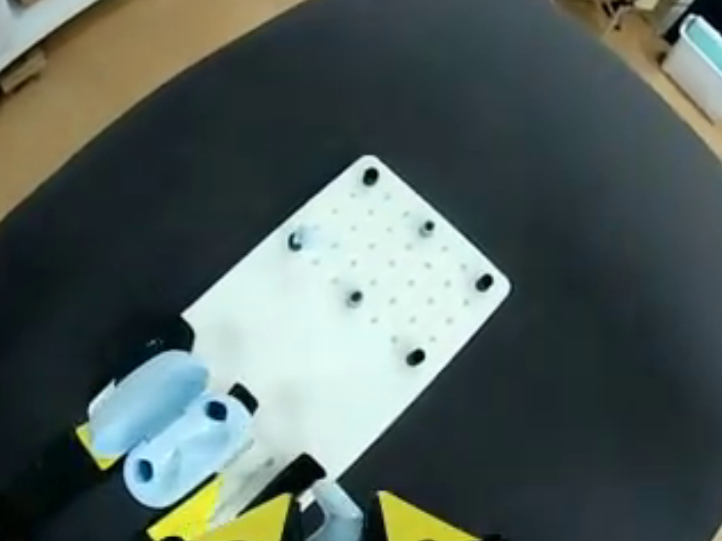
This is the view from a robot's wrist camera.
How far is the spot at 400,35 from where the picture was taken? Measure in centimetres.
45.4
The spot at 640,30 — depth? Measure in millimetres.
1748
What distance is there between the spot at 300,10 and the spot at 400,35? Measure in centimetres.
10.7
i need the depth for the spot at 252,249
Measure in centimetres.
36.0
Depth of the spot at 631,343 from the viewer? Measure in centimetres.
37.4
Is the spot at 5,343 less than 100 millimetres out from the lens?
no
